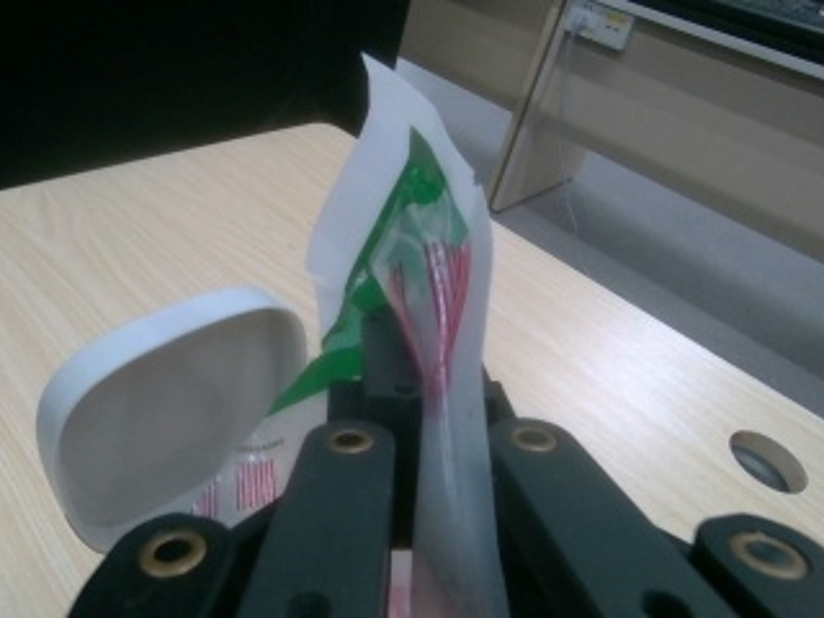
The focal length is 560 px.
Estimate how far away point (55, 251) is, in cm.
41.8
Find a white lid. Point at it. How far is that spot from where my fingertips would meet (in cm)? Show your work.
Where the fingertips would meet: at (399, 341), depth ≈ 11.2 cm
White lid: at (155, 400), depth ≈ 13.6 cm
Ahead = object depth - fingertip depth = 13.6 - 11.2 = 2.4 cm
Right of the fingertips ≈ -5.7 cm
Down from the fingertips ≈ 1.6 cm
Total distance = √(ahead² + right² + down²) = √(2.4² + (-5.7)² + 1.6²) = 6.4 cm
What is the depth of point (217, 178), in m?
0.535
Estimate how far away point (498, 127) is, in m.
2.142
